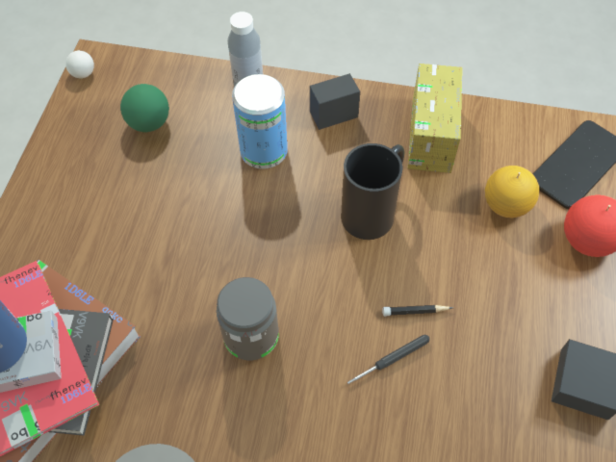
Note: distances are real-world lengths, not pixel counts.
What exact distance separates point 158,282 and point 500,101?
0.551 m

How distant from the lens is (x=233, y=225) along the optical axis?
3.147 ft

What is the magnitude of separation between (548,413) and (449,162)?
34.4 centimetres

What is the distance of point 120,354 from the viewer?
862mm

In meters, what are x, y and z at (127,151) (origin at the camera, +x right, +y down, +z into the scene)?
(-0.252, -0.111, 1.023)

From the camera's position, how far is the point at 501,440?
81.3 cm

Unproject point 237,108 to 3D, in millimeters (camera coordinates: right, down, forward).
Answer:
(-88, -153, 912)

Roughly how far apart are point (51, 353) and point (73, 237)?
0.212m

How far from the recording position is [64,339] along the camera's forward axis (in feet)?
2.679

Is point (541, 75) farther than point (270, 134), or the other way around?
point (541, 75)

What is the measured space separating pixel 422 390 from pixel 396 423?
5.0 cm

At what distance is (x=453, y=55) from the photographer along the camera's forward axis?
2.200m

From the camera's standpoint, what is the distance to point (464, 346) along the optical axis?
870 millimetres

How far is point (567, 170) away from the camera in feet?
3.248

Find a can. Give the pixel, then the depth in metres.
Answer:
(261,120), 0.914 metres

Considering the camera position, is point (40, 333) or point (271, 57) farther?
point (271, 57)

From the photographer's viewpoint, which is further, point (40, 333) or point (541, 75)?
point (541, 75)

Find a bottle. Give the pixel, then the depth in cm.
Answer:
[243,48], 100.3 cm

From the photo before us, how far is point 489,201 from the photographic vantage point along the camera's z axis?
3.082 ft
